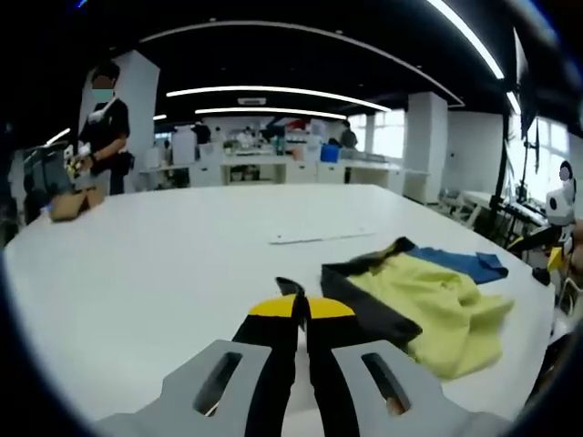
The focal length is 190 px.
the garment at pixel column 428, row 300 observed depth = 23 centimetres
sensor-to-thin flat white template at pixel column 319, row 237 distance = 47 centimetres
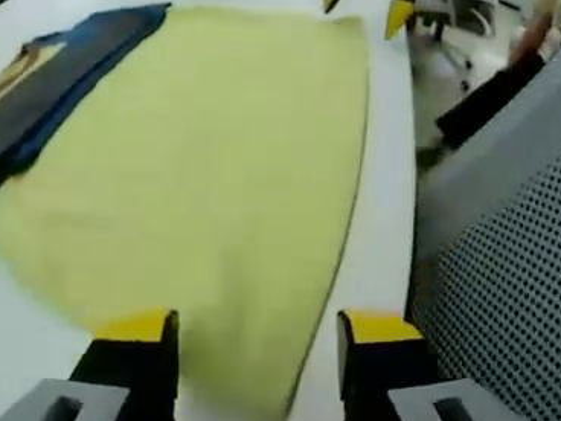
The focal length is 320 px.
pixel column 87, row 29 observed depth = 31 centimetres
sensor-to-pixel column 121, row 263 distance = 15 centimetres
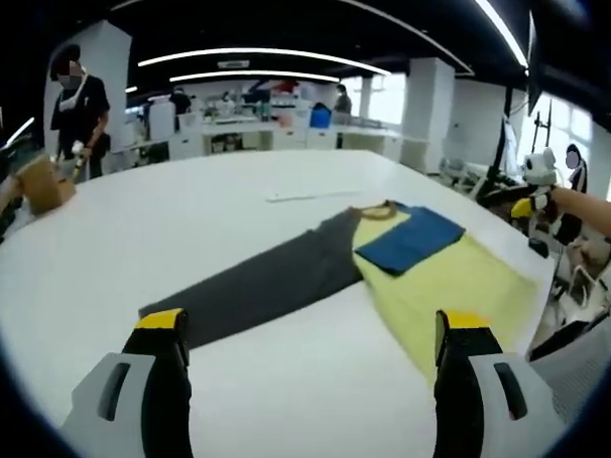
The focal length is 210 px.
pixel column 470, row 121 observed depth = 308 centimetres
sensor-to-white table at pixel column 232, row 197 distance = 52 centimetres
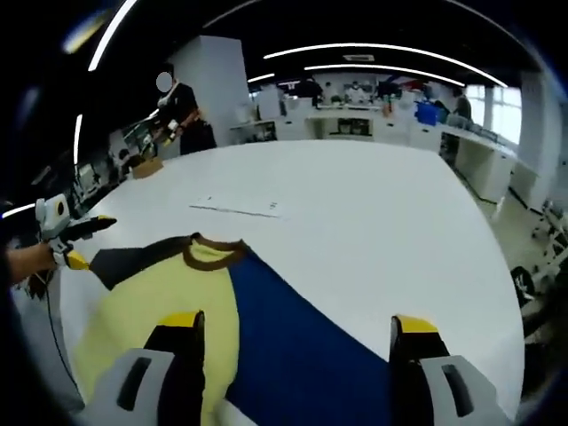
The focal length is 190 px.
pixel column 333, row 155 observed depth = 58 centimetres
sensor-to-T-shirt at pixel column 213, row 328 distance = 17 centimetres
